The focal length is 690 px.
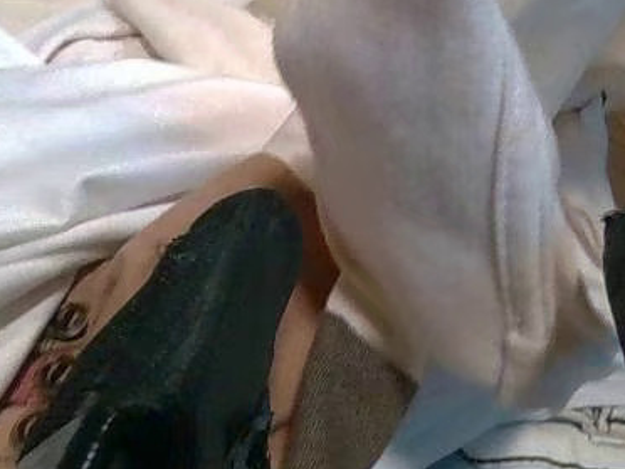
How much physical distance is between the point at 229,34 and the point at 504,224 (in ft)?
0.937

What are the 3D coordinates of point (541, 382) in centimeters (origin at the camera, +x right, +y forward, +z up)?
(3.8, 11.1, -2.4)

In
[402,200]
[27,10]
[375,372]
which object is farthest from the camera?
[27,10]

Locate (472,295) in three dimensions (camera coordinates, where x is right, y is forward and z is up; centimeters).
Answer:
(2.4, 10.2, -0.9)

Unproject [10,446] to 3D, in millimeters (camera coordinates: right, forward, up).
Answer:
(-66, 162, -46)

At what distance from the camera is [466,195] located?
9.5 cm

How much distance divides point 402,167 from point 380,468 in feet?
0.378

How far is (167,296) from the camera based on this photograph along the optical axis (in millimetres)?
75

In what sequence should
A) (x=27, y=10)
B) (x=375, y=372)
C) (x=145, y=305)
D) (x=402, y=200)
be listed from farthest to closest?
(x=27, y=10)
(x=375, y=372)
(x=402, y=200)
(x=145, y=305)

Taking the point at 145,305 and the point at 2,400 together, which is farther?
the point at 2,400

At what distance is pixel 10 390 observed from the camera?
0.172 metres

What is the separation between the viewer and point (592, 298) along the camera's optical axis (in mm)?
102

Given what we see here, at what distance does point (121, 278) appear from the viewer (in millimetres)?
182

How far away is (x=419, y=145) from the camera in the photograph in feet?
0.308

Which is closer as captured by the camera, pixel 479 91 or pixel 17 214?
pixel 479 91

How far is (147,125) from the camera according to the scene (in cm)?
20.8

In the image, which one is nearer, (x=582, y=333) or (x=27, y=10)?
(x=582, y=333)

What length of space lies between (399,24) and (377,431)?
0.109 metres

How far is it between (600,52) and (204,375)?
0.279ft

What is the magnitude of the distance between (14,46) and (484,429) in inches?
9.32

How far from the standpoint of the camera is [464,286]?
0.336 feet

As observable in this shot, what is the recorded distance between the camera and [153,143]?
0.204 m

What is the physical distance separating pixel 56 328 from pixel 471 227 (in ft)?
0.396
